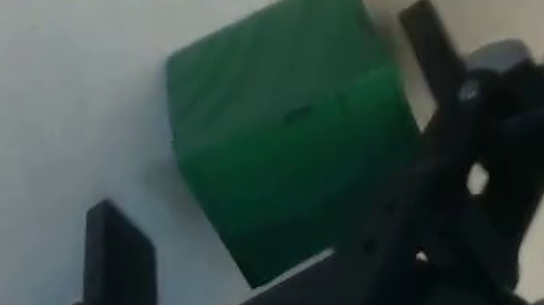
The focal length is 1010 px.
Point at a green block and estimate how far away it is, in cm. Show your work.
Pixel: (291, 143)
Edge pixels: (187, 186), (398, 70)
Span in pixels = √((398 - 187)² + (186 - 70)²) = 241 px
Real span ≈ 5.0 cm
Depth = focal length × real span / span in pixels = 1010 × 5.0 / 241 = 21.0 cm
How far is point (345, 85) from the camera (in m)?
0.204
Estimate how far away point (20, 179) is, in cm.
27.8
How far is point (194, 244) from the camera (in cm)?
29.3
